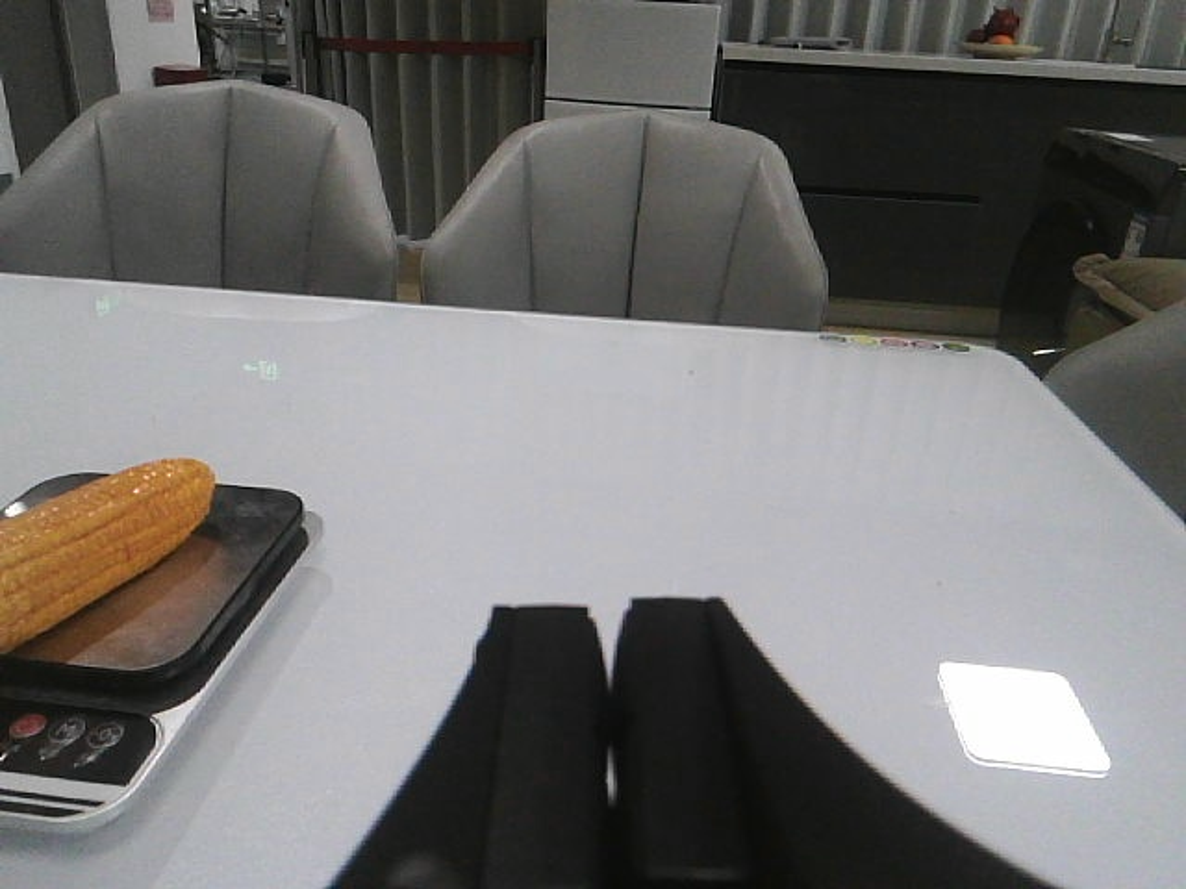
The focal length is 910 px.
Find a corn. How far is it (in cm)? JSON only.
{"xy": [84, 541], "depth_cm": 35.6}
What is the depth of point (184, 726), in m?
0.33
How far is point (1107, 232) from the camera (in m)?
1.70
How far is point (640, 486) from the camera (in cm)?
56.6
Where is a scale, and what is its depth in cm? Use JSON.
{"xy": [100, 693], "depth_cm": 34.0}
